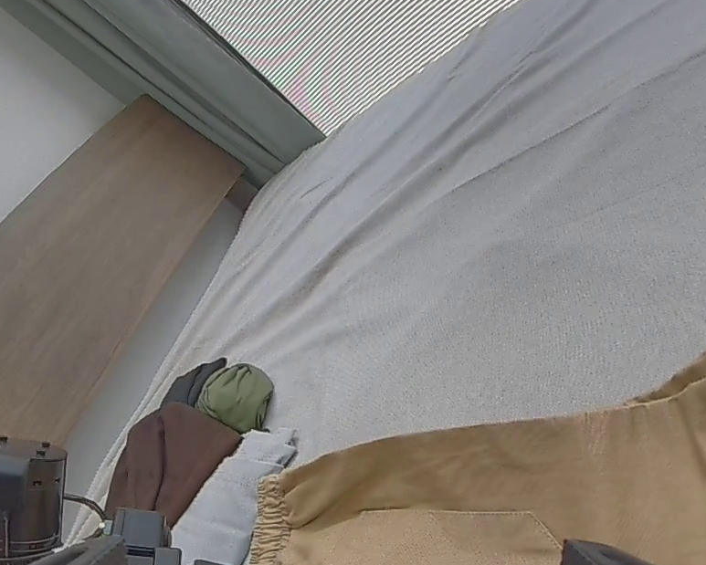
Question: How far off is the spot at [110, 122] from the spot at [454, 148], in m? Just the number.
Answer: 1.035

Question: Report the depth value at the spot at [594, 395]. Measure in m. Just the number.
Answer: 0.252

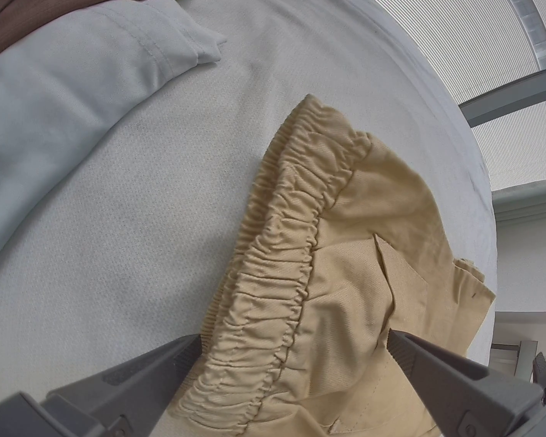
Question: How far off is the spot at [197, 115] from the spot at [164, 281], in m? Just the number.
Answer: 0.096

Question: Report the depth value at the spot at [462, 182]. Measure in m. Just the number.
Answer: 0.346

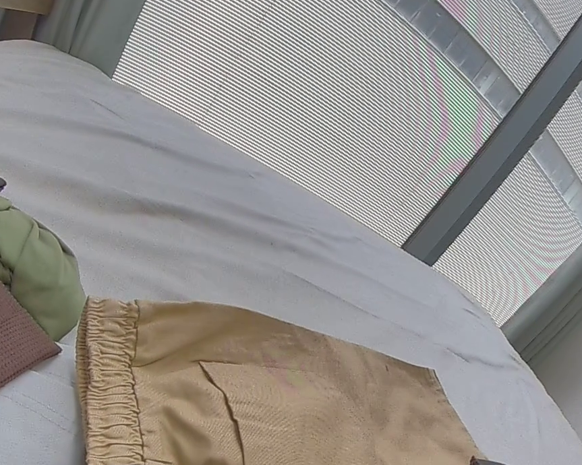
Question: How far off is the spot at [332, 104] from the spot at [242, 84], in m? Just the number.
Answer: 0.312

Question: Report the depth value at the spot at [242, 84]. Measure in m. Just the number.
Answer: 1.134

